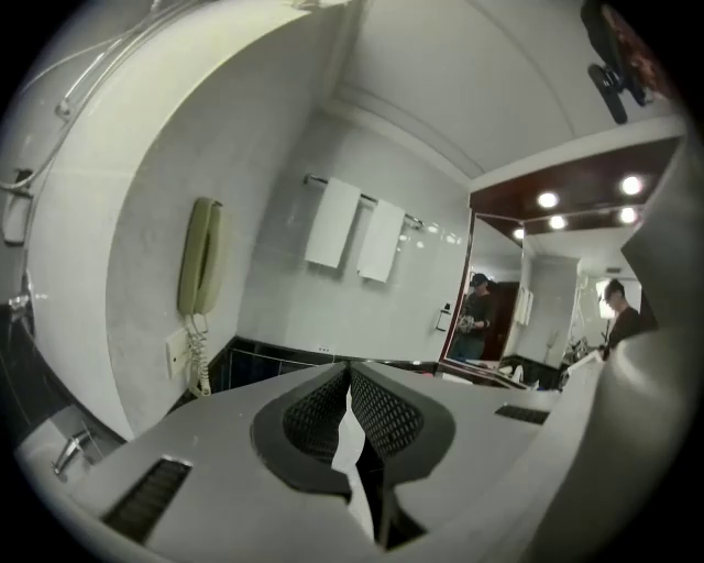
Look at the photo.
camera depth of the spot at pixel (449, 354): 93 cm
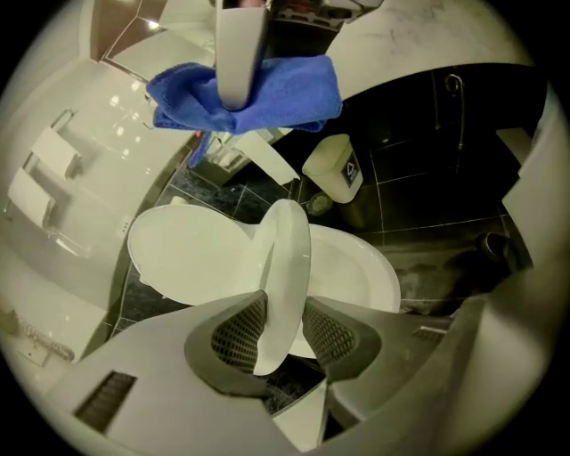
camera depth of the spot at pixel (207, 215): 46 cm
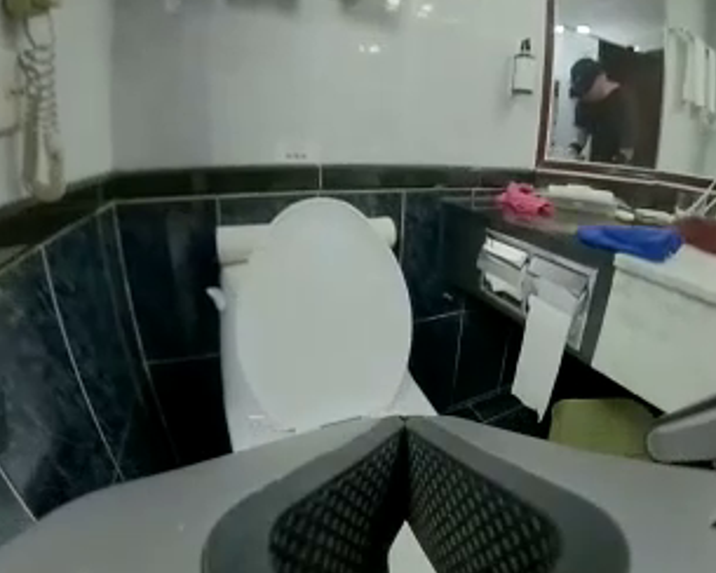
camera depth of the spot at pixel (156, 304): 80 cm
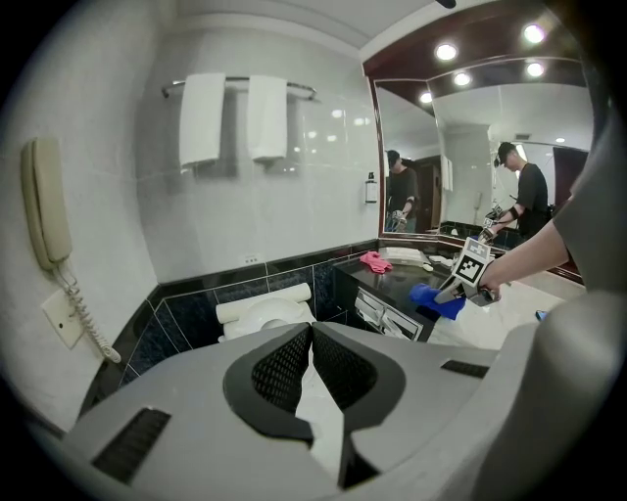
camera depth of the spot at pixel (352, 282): 67 cm
